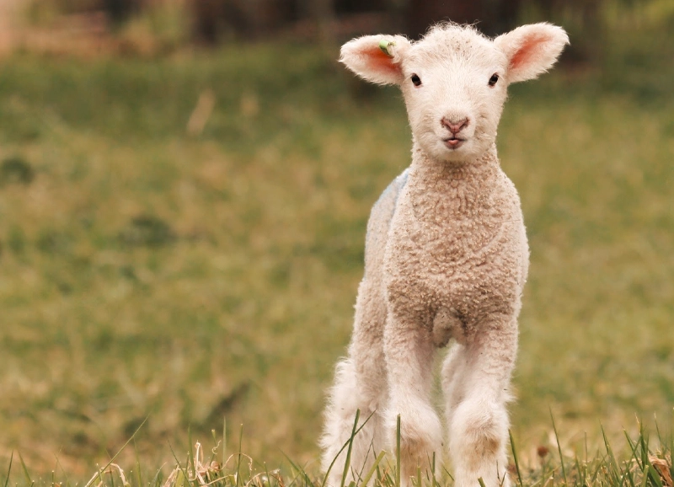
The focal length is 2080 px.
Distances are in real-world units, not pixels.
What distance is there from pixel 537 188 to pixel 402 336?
44.2ft

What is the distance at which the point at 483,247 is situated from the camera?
19.7 ft

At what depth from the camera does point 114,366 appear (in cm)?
1456

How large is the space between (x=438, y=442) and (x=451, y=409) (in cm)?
33

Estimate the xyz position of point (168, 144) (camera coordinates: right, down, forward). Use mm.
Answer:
(-1783, -1045, 21969)

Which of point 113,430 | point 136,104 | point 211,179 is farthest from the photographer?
point 136,104

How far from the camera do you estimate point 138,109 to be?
24.0 meters

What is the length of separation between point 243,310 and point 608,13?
14.0 metres

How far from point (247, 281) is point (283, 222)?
2.04m

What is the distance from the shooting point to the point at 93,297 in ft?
54.6

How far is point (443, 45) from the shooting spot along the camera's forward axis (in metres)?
6.02

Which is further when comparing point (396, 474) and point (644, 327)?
point (644, 327)

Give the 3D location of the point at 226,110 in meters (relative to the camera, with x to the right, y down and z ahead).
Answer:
(-1.28, -1.54, 24.12)

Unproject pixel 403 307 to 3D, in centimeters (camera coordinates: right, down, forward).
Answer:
(20, 19, 608)

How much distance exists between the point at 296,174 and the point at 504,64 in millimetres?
14731

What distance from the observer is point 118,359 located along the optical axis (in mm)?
14859

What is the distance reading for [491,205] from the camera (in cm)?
609

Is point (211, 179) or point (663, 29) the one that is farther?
point (663, 29)

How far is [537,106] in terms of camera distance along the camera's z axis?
2364 centimetres

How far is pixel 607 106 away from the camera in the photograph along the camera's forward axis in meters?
23.7

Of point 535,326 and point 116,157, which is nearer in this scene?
point 535,326

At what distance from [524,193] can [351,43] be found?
13204 mm

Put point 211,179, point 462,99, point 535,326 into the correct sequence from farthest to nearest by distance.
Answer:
point 211,179, point 535,326, point 462,99
